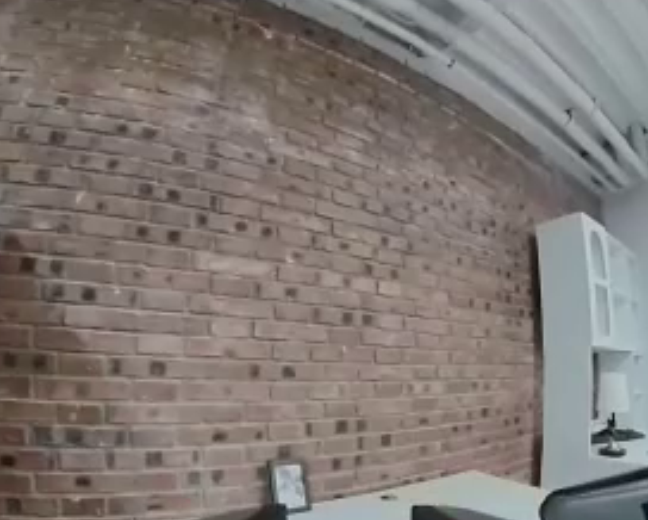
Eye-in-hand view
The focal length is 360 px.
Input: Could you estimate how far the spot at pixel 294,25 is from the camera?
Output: 1.309 m
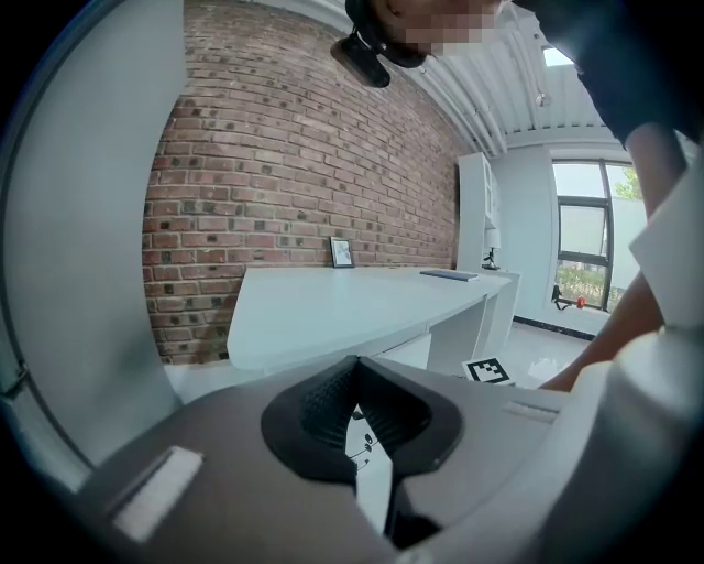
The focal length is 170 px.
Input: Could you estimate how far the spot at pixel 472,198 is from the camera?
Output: 1.254 m
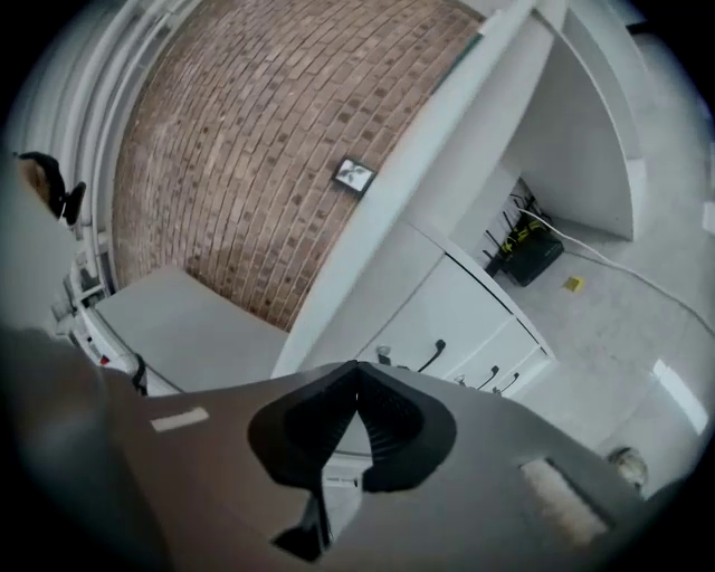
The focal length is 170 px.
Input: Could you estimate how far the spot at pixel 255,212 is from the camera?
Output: 0.616 m
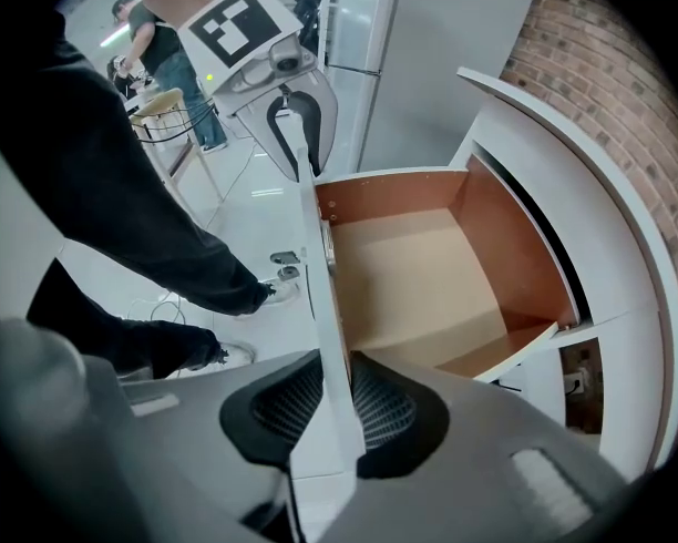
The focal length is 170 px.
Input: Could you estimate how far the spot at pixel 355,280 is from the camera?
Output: 0.268 m
